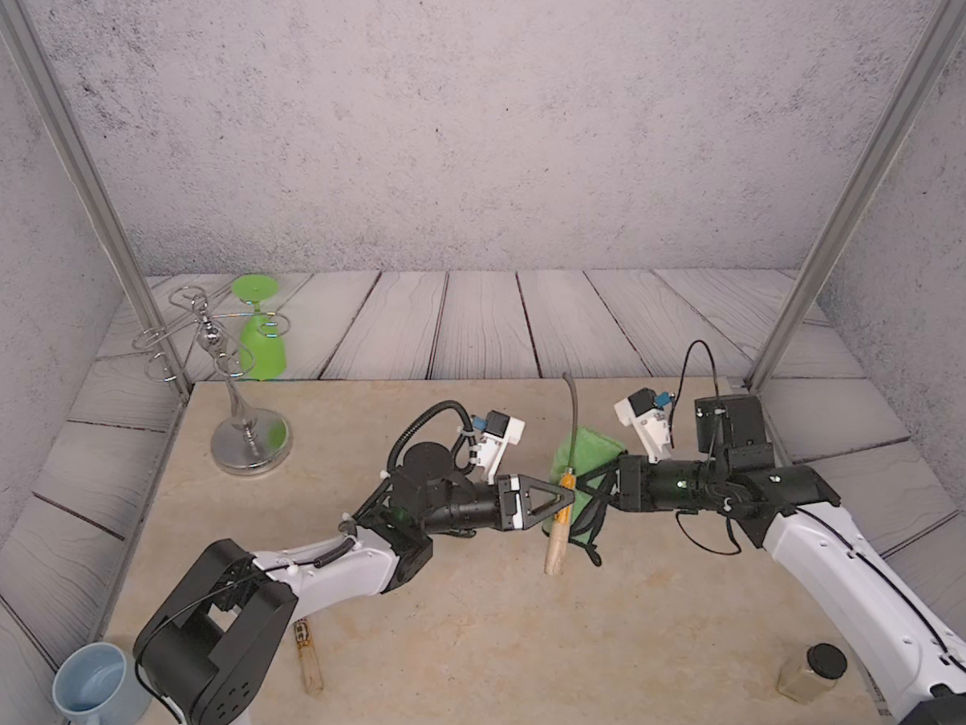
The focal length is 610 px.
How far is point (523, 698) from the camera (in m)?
0.842
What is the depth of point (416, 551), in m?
0.684
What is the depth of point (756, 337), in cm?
119.7
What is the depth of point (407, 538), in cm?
69.5
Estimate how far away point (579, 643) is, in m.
0.894
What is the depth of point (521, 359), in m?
1.232
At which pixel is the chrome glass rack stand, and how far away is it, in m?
(255, 443), 1.135 m
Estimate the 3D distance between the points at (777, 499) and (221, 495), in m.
0.873
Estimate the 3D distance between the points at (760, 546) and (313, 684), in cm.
59.4
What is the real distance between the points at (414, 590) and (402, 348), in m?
0.492
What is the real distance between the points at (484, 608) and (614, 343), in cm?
59.7
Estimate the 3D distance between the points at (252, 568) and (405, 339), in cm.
74.1
